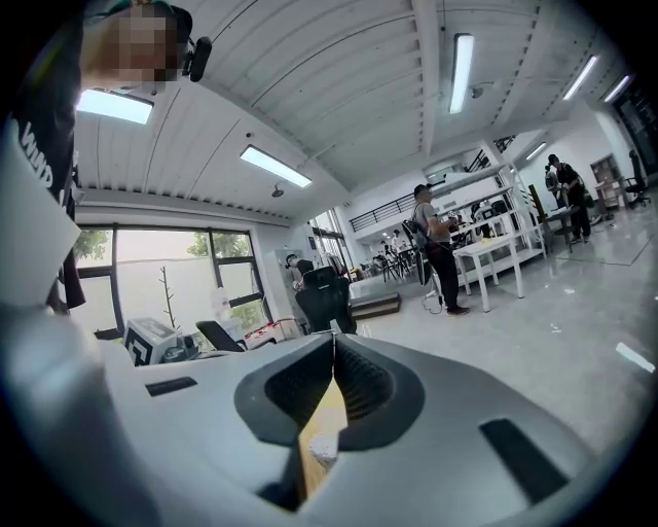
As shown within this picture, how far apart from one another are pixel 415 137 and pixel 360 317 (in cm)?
369.9

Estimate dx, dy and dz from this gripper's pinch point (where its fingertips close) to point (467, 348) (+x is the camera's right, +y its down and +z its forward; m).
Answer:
(1.244, 0.762, 0.948)

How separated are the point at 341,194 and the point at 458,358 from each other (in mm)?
3692

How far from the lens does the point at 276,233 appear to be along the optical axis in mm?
3896

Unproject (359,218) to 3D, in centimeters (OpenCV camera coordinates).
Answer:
(82.7, -133.6, 484.0)

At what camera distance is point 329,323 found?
145.1 cm

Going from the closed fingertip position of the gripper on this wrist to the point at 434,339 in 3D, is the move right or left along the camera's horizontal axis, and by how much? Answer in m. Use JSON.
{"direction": "right", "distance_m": 1.145}

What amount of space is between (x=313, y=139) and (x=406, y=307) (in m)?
3.268

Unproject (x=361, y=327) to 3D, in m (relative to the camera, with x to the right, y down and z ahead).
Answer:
(0.496, 1.201, 2.613)

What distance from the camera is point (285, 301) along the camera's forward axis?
3.012 meters

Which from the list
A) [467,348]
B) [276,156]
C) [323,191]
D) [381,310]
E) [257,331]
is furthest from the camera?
[323,191]

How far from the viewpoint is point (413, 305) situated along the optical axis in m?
2.687

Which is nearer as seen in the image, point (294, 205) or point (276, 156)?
point (276, 156)

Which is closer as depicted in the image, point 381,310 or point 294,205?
point 381,310

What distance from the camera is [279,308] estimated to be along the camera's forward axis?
3127mm

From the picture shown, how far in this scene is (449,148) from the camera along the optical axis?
2397mm

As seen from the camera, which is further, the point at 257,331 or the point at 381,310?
the point at 381,310

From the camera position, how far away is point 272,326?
255.5 centimetres

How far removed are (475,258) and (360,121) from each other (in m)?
2.364

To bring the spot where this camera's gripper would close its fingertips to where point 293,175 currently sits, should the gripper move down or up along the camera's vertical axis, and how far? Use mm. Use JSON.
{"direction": "up", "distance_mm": 1287}

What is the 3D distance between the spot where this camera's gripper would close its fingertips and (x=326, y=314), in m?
1.407

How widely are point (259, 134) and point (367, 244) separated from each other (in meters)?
4.085

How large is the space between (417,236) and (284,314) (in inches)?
111.38

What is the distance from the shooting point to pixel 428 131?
6.423 feet

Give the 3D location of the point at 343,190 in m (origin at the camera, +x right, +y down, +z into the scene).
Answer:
(0.245, -1.638, 3.475)

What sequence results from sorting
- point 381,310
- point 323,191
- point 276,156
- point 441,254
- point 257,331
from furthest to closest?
point 323,191
point 381,310
point 257,331
point 276,156
point 441,254

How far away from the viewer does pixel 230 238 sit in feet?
10.028
